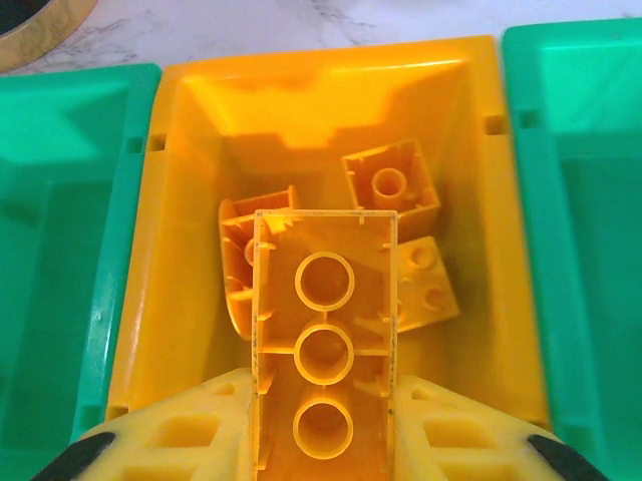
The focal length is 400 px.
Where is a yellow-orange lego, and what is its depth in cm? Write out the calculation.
Pixel: (324, 308)
Edge pixels: (253, 344), (395, 346)
Apparent span = sqrt((395 - 253)^2 + (346 - 344)^2) = 142 px
Physical span: about 3.0 cm
Distance from the camera = focal length * physical span / apparent span = 400 * 3.0 / 142 = 8.5 cm
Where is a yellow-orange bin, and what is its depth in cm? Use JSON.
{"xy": [246, 127], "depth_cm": 16.6}
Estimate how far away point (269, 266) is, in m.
0.090
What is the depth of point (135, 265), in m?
0.125
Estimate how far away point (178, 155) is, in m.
0.138
